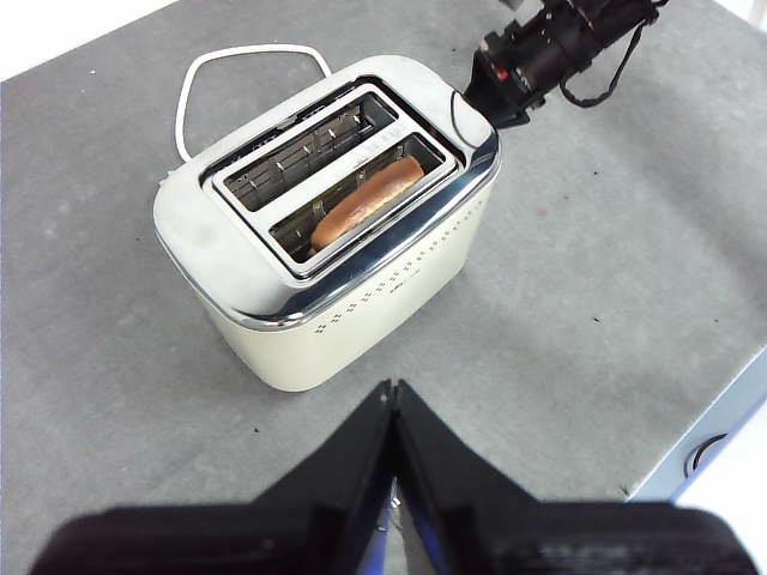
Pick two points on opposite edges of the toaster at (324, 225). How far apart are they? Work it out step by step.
Actual span ~ 24.6 cm
Edges: (205, 305), (485, 118)
Apparent span = sqrt((485 - 205)**2 + (305 - 118)**2) = 337 px
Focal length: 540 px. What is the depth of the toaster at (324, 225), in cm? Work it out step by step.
Depth = focal length * actual span / apparent span = 540 * 24.6 / 337 = 39.4 cm
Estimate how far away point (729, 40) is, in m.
0.745
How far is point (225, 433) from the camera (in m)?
0.485
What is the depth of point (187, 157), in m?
0.607
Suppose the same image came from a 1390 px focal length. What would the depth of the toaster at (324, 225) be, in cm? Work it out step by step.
Depth = focal length * actual span / apparent span = 1390 * 24.6 / 337 = 101.5 cm
